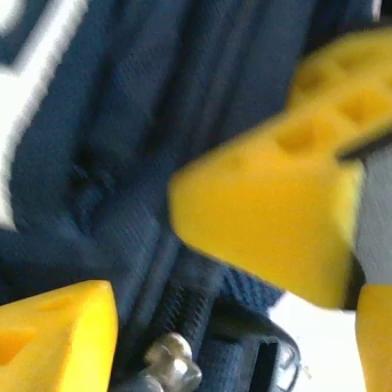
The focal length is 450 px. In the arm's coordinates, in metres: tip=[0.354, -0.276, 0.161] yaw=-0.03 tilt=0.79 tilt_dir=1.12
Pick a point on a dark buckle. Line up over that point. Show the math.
Dark buckle: pixel (257, 380)
Spot straight below the gripper: (214, 300)
Error right in the image ≈ 0.017 m
Error up in the image ≈ -0.023 m
Image right, in the arm's axes = (cos(yaw), sin(yaw)) = (cos(-0.03), sin(-0.03)) = (1.000, -0.030)
Image up, in the arm's axes = (-sin(yaw), cos(yaw)) = (0.030, 1.000)
Move = error right × image right + error up × image up = 0.017 × (1.000, -0.030) + (-0.023) × (0.030, 1.000) = (0.016, -0.024) m
Goal = tip + move = (0.354, -0.276) + (0.016, -0.024) = (0.370, -0.300) m
Distance to move = √(0.016² + (-0.024)²) = 0.029 m
Lined up before moving (within 0.02 m)? 0.029 ≥ 0.02, so no
